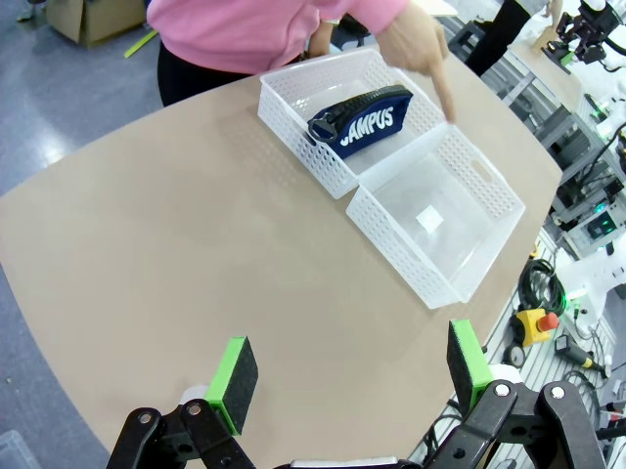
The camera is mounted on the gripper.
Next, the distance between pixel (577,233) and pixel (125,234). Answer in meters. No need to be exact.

About 2.74 meters.

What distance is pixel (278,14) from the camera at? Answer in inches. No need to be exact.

About 21 inches.

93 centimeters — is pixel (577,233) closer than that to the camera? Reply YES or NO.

NO.

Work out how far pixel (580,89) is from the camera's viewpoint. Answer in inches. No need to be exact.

About 82 inches.

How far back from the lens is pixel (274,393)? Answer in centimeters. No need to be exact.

About 37 centimeters.

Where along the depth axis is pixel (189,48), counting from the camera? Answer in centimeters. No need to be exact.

About 57 centimeters.

